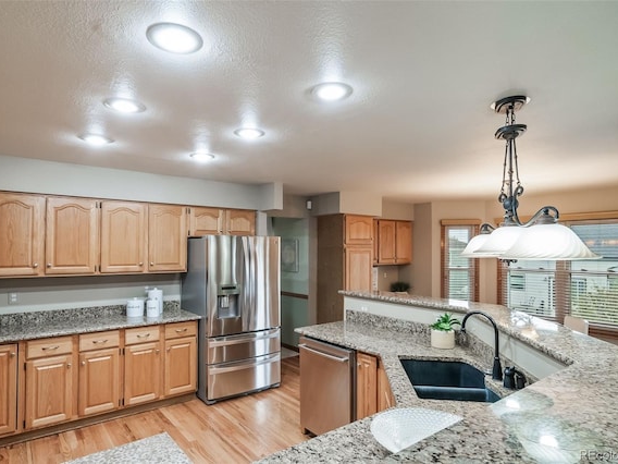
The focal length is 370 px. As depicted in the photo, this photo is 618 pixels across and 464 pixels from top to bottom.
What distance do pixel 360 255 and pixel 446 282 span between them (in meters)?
1.84

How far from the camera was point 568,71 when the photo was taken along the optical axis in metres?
1.67

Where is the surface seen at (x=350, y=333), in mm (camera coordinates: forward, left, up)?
(3176, -354, -863)

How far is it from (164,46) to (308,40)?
0.55 metres

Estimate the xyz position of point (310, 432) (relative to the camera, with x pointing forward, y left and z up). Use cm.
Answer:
(329, -1, -177)

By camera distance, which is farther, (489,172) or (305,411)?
(489,172)

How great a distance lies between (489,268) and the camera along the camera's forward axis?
6200 mm

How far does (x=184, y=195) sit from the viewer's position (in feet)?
13.7

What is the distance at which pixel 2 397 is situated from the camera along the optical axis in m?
2.95

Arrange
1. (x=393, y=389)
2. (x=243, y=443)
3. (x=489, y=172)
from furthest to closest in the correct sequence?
(x=489, y=172) → (x=243, y=443) → (x=393, y=389)

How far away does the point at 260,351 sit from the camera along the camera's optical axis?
14.0 ft

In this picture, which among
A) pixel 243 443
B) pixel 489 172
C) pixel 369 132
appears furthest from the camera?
pixel 489 172

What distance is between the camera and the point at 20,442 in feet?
10.1

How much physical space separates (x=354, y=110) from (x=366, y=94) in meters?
0.24

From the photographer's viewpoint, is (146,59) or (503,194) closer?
(146,59)

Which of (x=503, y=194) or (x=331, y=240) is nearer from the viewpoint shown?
(x=503, y=194)

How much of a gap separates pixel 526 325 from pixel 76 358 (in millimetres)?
3566

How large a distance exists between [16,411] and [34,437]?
32cm

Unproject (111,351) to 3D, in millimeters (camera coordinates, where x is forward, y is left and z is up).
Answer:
(3485, 1865, -1124)

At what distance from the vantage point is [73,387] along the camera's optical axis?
328cm

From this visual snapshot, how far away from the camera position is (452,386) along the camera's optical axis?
245 cm

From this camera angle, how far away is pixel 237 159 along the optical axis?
10.9 ft

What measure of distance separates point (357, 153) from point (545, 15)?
189 cm
